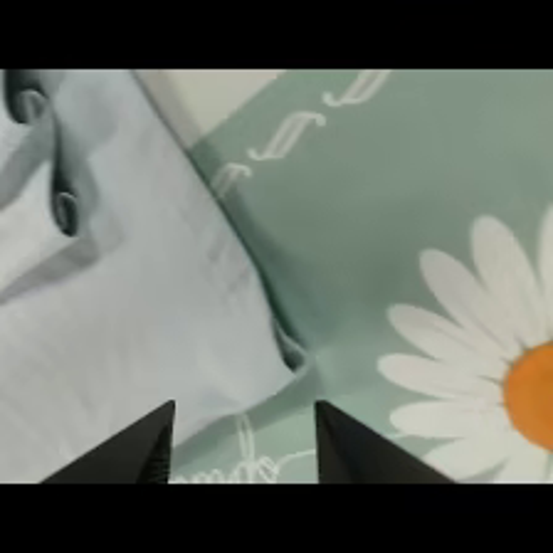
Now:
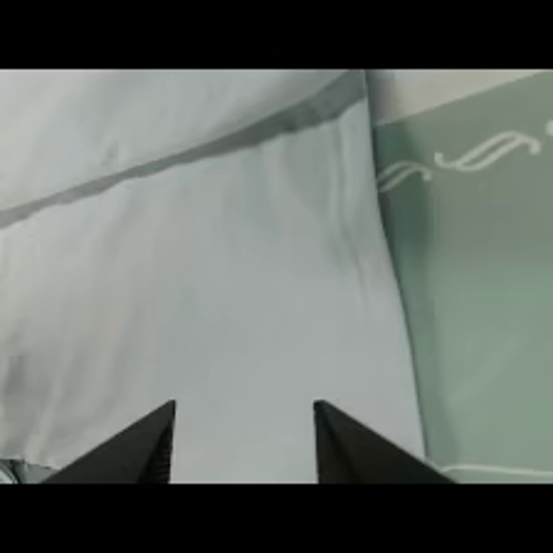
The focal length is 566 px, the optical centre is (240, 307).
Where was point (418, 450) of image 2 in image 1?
[269, 449]
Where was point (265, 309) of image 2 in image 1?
[132, 357]
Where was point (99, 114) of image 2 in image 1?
out of view
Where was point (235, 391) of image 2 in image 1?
hidden
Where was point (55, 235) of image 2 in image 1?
out of view
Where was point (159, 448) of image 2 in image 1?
on the gripper
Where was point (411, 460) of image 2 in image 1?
on the gripper
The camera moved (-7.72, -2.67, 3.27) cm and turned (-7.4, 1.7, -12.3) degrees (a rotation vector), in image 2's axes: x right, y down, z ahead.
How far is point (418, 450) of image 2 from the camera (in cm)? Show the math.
In image 1: (269, 449)
Lens distortion: small
With the camera's turn undone = (269, 449) rotated by (7.4, -1.7, 12.3) degrees = (229, 375)
Disparity in x = 229 - 418 = -189 px
Pixels from centre = 229 - 240 = -11 px
Depth = (focal length * move right - pixels from centre * move ahead) / disparity = (566 * (-7.72) - (-11) * 3.27) / (-189) = (-4369.52 - (-35.97)) / (-189) = -4333.55 / (-189) = 22.9 cm
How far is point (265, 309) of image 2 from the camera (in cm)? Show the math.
In image 1: (132, 357)
Lens distortion: small
With the camera's turn undone = (132, 357) rotated by (7.4, -1.7, 12.3) degrees = (114, 258)
Disparity in x = 114 - 265 = -151 px
Pixels from centre = 114 - 240 = -126 px
Depth = (focal length * move right - pixels from centre * move ahead) / disparity = (566 * (-7.72) - (-126) * 3.27) / (-151) = (-4369.52 - (-412.02)) / (-151) = -3957.5 / (-151) = 26.2 cm
